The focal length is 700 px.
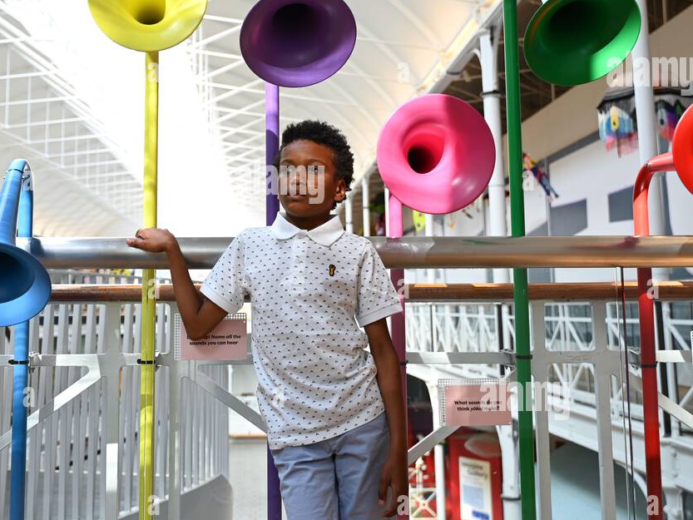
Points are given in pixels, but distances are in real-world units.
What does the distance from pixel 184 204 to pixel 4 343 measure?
86.9 ft

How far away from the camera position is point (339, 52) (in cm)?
154

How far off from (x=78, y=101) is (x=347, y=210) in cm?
828

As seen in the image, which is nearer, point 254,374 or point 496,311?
point 254,374

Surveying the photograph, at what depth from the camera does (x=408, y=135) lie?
162 centimetres

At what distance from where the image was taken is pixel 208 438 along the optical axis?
419 cm

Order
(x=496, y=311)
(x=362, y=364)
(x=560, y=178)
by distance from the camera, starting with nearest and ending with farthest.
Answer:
(x=362, y=364)
(x=496, y=311)
(x=560, y=178)

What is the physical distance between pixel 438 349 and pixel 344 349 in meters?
0.67

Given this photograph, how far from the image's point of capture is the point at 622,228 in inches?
341

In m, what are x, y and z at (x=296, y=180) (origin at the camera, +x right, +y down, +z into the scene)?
(-0.11, -0.17, 1.47)

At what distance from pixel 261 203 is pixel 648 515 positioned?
34053 millimetres

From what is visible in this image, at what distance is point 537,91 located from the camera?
12349 millimetres

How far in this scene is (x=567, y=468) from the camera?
2.81m

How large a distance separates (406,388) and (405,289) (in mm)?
244

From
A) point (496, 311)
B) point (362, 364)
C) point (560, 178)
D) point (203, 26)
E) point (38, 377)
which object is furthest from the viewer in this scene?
point (203, 26)

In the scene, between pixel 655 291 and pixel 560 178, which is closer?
pixel 655 291

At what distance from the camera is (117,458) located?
68.1 inches

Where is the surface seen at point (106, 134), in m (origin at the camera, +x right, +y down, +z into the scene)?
(-5.89, -3.07, 16.45)

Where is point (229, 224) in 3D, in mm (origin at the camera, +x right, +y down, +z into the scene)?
(-5922, -1804, 34605)

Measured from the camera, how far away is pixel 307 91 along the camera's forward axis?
15.4 meters

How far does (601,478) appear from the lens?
187cm

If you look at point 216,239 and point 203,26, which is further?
point 203,26

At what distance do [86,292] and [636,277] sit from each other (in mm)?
1356
